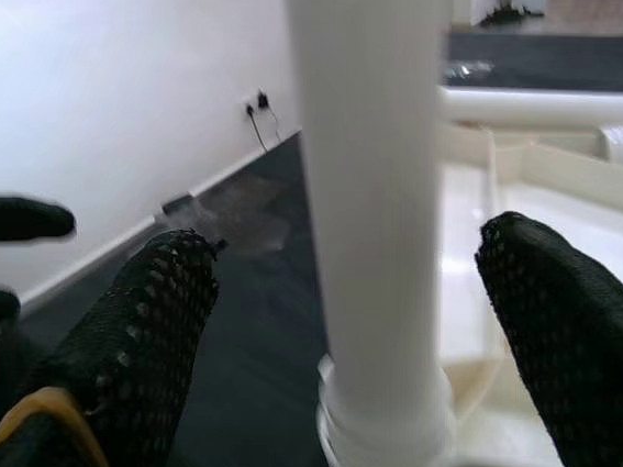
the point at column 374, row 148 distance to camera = 10.3cm
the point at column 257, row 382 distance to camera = 22.8cm
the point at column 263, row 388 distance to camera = 22.5cm
